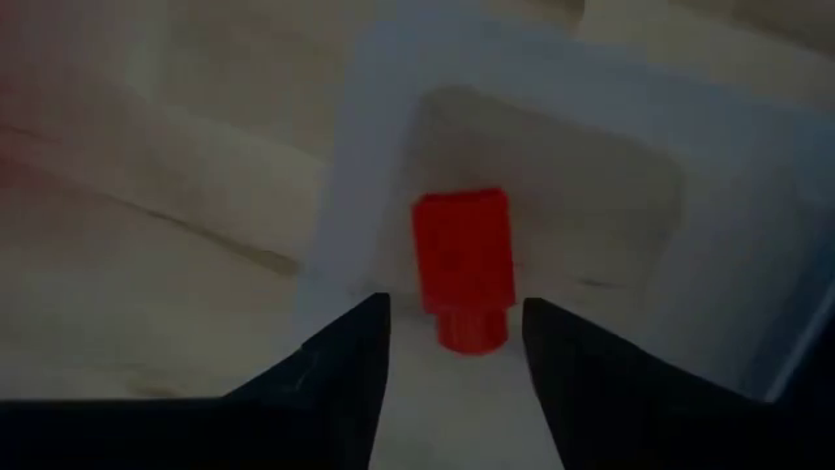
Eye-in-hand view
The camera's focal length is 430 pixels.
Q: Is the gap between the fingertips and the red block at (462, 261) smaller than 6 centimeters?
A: yes
